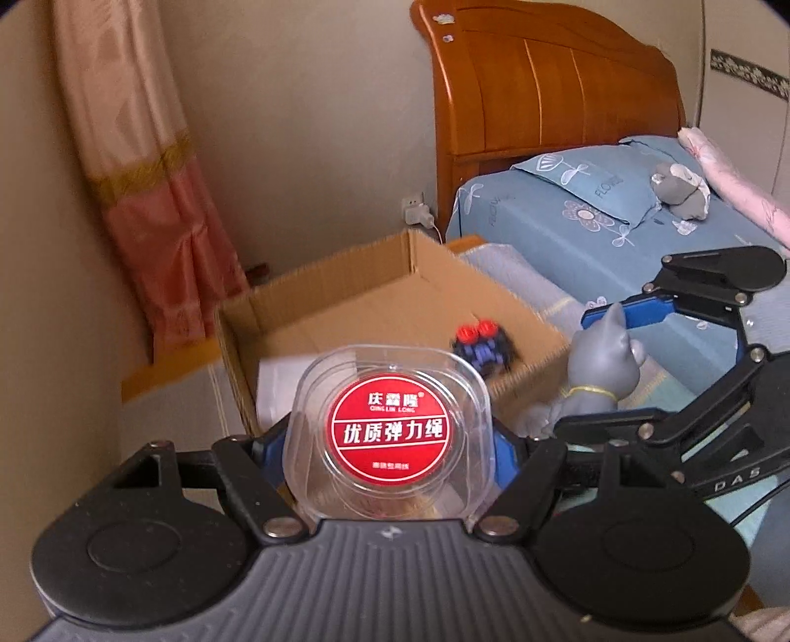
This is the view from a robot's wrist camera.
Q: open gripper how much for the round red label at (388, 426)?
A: 39 millimeters
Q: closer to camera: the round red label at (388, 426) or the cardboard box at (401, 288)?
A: The round red label
